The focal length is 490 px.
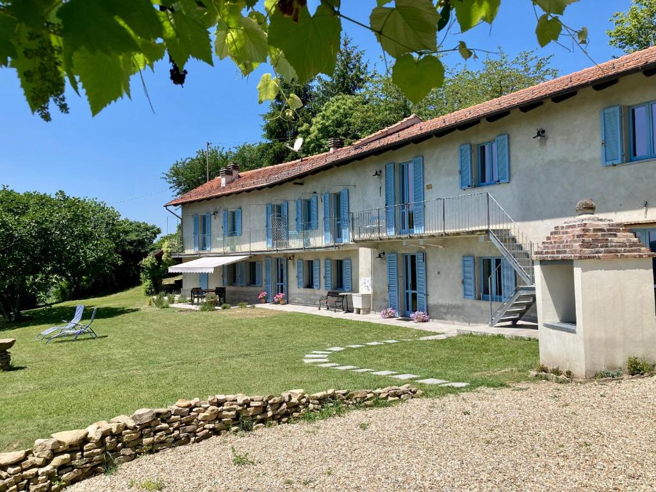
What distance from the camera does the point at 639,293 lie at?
7977 mm

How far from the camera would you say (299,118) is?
2793 mm

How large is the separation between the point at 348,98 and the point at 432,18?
3533 cm

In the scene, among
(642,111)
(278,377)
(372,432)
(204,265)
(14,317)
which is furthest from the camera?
(204,265)

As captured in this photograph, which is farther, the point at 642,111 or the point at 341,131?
the point at 341,131

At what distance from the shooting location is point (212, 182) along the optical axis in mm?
34031

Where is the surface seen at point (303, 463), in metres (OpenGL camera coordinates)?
(-0.24, -2.20, -4.94)

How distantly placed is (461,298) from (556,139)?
5748 millimetres

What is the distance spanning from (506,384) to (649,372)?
87.4 inches

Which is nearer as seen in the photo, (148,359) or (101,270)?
(148,359)

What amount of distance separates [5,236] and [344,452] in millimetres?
20843

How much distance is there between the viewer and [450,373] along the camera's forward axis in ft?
29.2

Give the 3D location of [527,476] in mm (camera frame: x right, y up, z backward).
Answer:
(1770, -2043, -4328)

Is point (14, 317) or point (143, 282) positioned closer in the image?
point (14, 317)

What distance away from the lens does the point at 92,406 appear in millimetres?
7539

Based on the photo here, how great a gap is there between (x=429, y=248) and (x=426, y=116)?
19169 mm

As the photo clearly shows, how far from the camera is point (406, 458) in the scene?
487cm

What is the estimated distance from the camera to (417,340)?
13.2 m

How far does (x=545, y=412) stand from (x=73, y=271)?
2223 cm

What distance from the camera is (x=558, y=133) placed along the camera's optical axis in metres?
13.1

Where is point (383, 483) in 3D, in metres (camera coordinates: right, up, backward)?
(0.49, -2.10, -4.31)

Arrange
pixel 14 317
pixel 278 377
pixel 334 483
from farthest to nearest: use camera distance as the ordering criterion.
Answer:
pixel 14 317, pixel 278 377, pixel 334 483

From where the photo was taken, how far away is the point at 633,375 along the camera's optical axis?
7656 mm
